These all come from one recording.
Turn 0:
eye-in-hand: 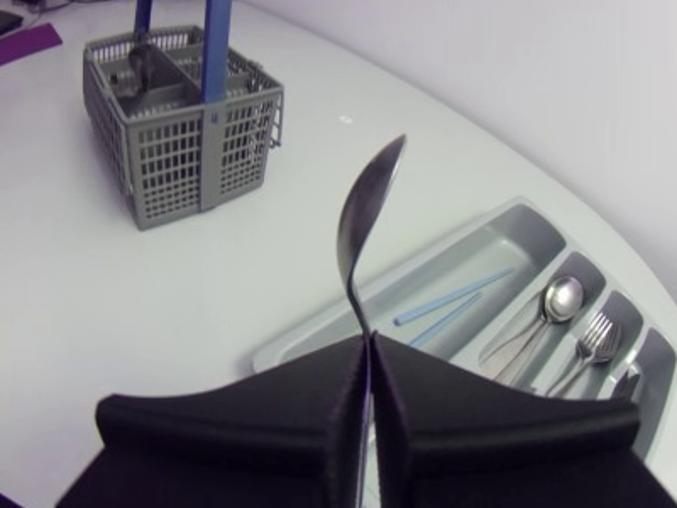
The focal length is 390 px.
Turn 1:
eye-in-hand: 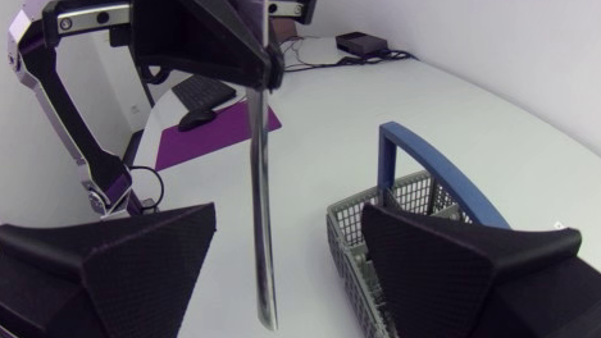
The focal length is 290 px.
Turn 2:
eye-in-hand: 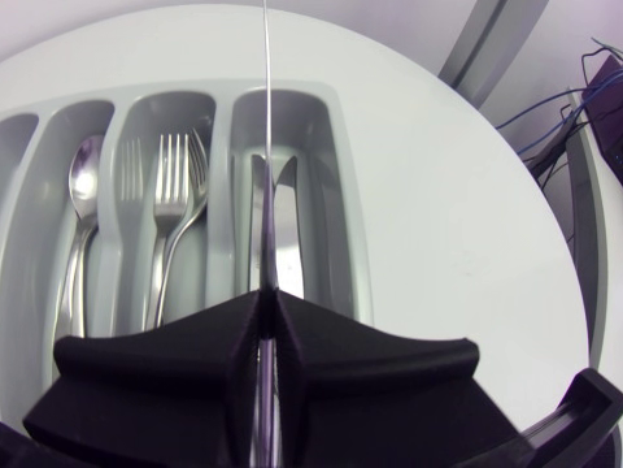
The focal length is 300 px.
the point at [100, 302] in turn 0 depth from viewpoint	0.27 meters.
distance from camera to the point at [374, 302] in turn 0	0.30 meters.
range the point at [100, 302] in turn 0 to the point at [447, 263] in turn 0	0.31 meters.
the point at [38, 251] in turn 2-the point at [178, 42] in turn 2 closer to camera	The point at [38, 251] in turn 2.
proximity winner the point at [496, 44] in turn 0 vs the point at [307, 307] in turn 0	The point at [307, 307] in turn 0.
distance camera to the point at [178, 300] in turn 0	0.29 meters.
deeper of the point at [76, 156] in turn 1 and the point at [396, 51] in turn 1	The point at [396, 51] in turn 1.
